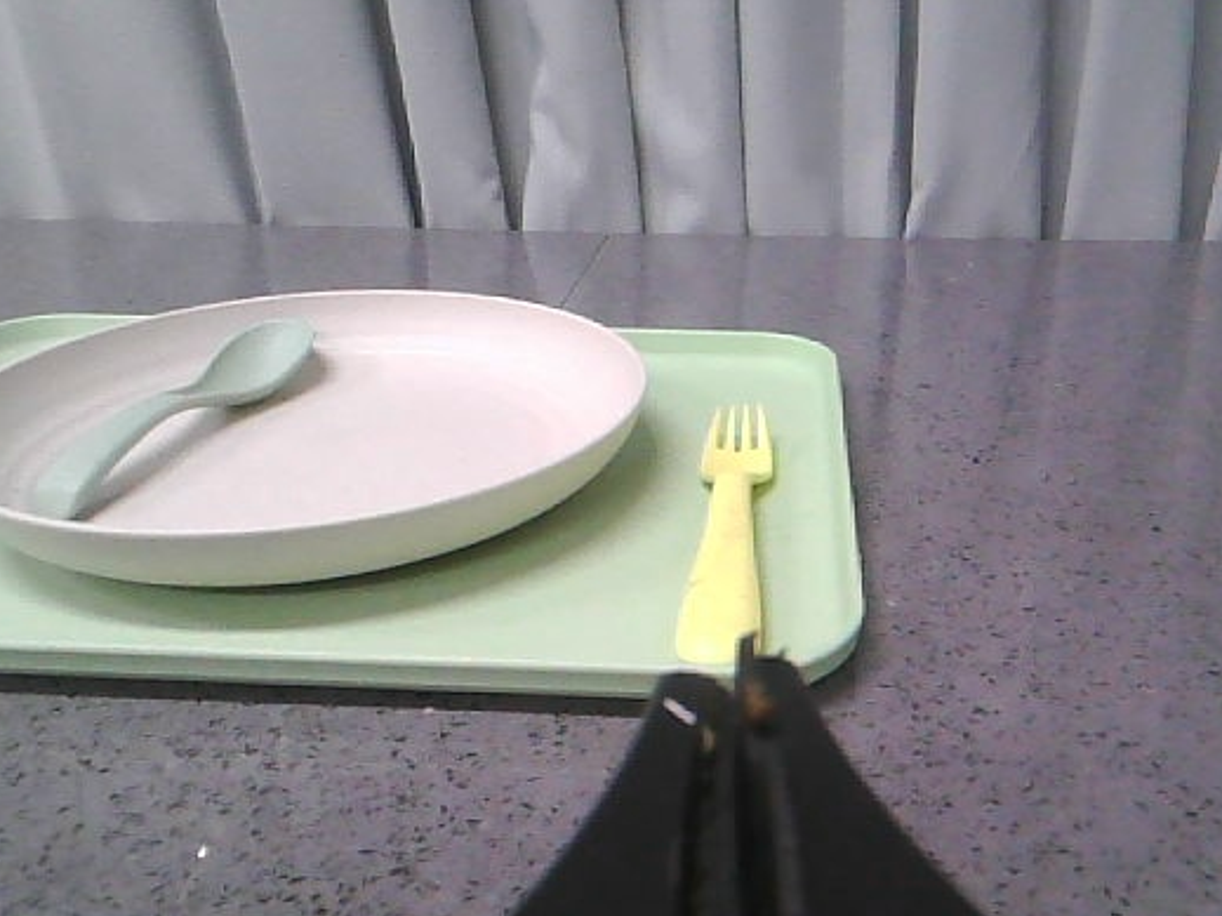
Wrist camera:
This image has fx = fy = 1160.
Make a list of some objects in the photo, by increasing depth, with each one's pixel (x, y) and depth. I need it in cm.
- yellow fork: [721, 601], 30.9 cm
- light green spoon: [262, 359], 46.2 cm

